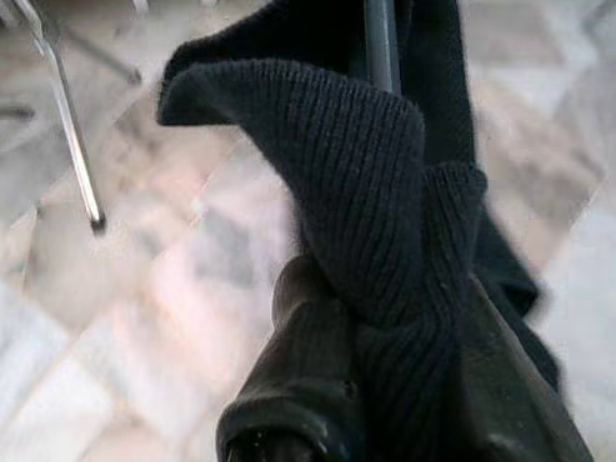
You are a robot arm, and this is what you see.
Tell me the distance from the viewpoint to the ribbed fabric seen at (389, 179).
a: 12 cm
b: 6 cm
c: 3 cm
b
Work out how far the point at (239, 271) is from the camera's viewpoint.
a: 86 cm
b: 56 cm
a
The point at (566, 270) and the point at (215, 200): which one is nearer to the camera?
a: the point at (215, 200)
b: the point at (566, 270)
b
In this image, which is closer: the point at (183, 395) or the point at (371, 39)?
a: the point at (183, 395)
b: the point at (371, 39)
b
I wonder if the point at (133, 286) is further away from the camera than the point at (263, 103).
a: Yes
b: No
a
Estimate how far the ribbed fabric seen at (389, 179) lies from the point at (133, 286) in the physical scene.
a: 194 cm
b: 130 cm
c: 87 cm
c
need distance the point at (263, 103) to the point at (183, 395)
a: 107 cm
b: 76 cm
b
